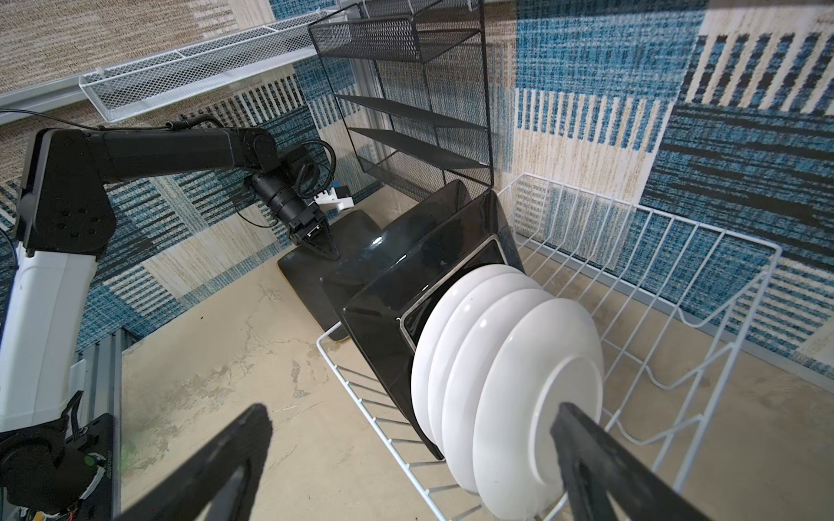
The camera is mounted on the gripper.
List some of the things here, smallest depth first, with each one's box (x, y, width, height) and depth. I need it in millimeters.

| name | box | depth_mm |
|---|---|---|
| white plate | [441, 289, 112, 204] | 247 |
| white plate | [473, 299, 130, 221] | 252 |
| white plate | [427, 273, 114, 179] | 271 |
| white plate | [411, 264, 110, 178] | 275 |
| white wire dish rack | [317, 175, 464, 345] | 444 |
| white wire dish rack | [79, 9, 251, 113] | 473 |

